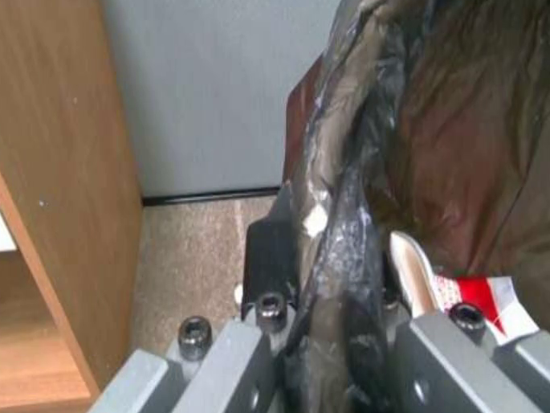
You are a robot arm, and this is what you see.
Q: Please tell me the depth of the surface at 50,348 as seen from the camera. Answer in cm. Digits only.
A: 53.6
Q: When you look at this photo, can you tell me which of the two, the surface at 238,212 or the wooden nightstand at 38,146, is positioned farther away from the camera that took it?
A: surface at 238,212
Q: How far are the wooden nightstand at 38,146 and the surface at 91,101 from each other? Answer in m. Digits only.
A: 0.149
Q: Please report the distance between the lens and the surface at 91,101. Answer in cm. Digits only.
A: 49.8
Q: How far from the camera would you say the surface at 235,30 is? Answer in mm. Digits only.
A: 564
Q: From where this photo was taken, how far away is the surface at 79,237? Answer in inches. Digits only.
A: 17.7
